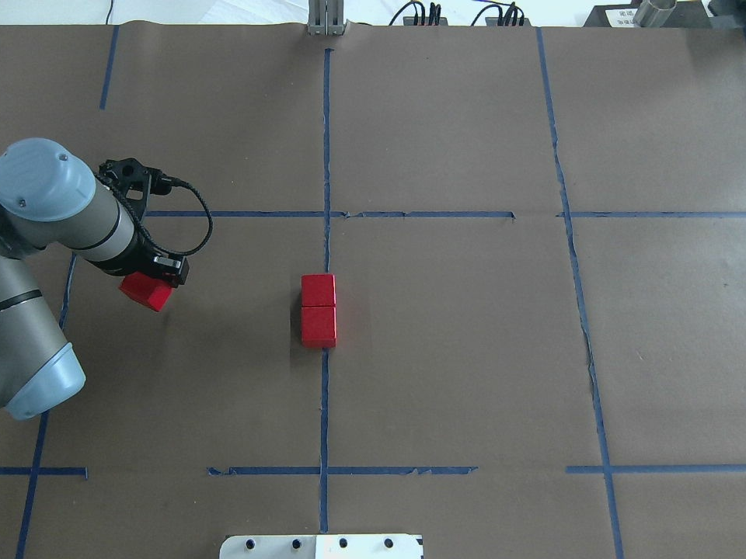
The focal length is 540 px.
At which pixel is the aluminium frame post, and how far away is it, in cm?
(324, 17), 99.2 cm
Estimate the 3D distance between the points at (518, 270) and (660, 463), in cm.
33.4
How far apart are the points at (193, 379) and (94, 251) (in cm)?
27.9
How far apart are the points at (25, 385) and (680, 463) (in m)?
0.831
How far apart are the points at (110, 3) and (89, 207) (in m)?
0.895
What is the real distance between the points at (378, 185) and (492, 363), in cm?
34.5
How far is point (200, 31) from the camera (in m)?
1.033
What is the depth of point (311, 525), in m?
0.731
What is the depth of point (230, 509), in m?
0.737
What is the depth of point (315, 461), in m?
0.759
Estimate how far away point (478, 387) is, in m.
0.800
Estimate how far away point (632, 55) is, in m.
1.025
